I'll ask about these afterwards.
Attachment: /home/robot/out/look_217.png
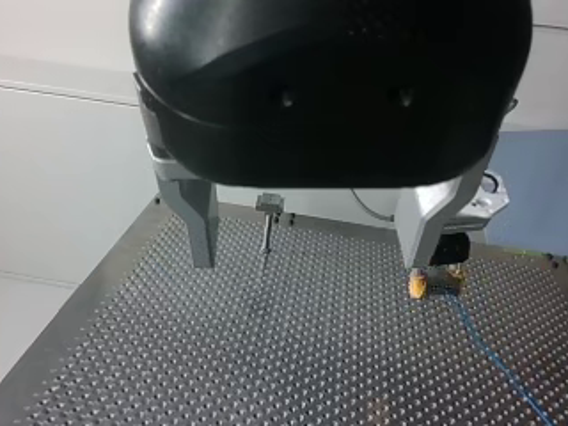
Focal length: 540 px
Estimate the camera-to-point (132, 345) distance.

~27.6 inches

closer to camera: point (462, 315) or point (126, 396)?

point (126, 396)

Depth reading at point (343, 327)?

~31.0 inches

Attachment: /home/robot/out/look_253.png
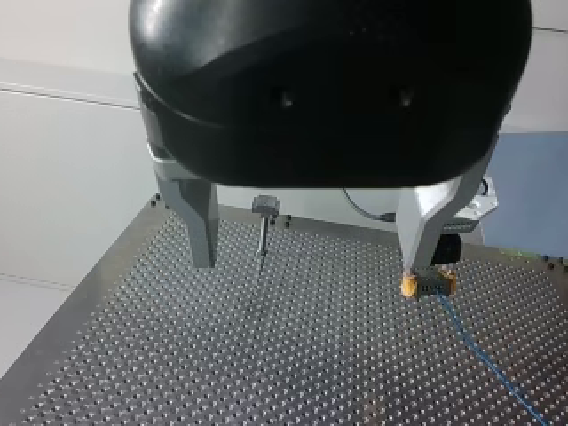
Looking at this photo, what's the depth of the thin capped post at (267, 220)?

~35.8 inches

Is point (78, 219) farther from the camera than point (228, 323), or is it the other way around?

point (78, 219)

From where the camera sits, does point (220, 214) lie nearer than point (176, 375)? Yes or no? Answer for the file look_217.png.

no

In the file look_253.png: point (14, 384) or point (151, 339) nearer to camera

point (14, 384)

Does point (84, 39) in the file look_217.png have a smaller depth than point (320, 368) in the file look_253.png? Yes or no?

no

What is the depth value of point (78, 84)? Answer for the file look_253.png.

~62.4 inches

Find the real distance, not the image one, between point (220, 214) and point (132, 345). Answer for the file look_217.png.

~15.5 inches

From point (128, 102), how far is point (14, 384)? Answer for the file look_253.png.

~40.6 inches

